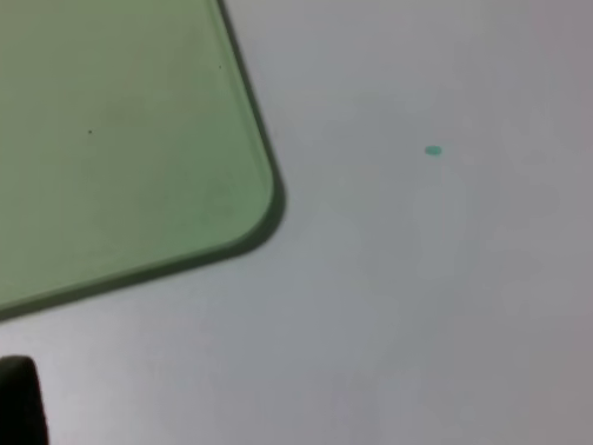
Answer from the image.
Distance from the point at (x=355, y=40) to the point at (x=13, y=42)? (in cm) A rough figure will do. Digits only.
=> 19
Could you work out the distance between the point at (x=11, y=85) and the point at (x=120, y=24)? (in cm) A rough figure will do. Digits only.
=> 7
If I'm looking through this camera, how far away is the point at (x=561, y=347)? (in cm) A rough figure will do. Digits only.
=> 33
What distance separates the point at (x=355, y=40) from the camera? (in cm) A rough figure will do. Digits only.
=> 40
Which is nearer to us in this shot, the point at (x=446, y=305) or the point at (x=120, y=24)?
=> point at (x=446, y=305)
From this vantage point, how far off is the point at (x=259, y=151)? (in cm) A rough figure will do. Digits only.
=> 37
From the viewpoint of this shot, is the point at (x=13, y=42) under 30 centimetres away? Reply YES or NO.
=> NO
